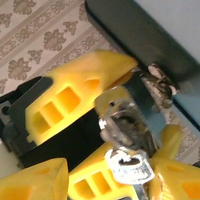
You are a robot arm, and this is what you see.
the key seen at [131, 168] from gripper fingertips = 1.3 centimeters
